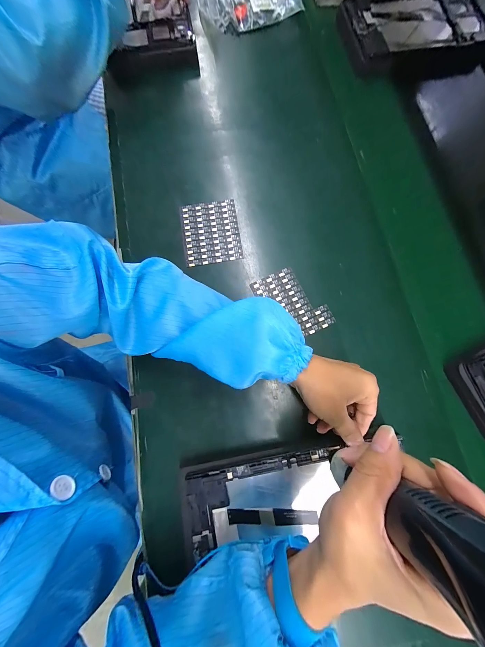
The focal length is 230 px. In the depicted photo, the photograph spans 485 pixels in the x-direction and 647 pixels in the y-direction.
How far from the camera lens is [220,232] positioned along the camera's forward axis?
0.344m

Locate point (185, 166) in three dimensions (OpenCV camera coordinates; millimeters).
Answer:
(-90, -253, 376)

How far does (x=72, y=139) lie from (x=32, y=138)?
0.081m

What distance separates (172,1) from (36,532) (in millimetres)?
755

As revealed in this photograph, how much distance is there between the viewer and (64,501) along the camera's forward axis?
200mm

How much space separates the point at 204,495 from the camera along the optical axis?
257 mm

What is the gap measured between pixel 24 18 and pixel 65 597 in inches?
24.51

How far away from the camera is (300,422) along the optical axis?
0.286 metres

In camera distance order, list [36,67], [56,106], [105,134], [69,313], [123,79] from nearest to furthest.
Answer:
[69,313], [36,67], [56,106], [123,79], [105,134]

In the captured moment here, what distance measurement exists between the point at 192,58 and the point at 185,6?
3.33 inches

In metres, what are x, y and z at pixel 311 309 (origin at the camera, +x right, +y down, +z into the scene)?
(0.096, -0.019, 0.317)

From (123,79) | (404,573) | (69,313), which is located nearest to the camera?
(404,573)

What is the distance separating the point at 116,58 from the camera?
0.401 meters

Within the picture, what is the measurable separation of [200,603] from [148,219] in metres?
0.441

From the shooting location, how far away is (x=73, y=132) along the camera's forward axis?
567mm

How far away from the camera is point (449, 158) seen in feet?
2.597

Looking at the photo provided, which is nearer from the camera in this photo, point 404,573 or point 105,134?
point 404,573

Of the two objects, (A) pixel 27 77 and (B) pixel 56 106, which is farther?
(B) pixel 56 106

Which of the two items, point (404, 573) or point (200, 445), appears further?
point (200, 445)

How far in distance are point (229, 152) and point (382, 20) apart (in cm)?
38.4

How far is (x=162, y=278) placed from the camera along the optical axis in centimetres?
25.7

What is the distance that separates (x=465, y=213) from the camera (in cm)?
97.6

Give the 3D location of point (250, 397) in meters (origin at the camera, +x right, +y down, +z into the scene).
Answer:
(0.011, 0.096, 0.304)
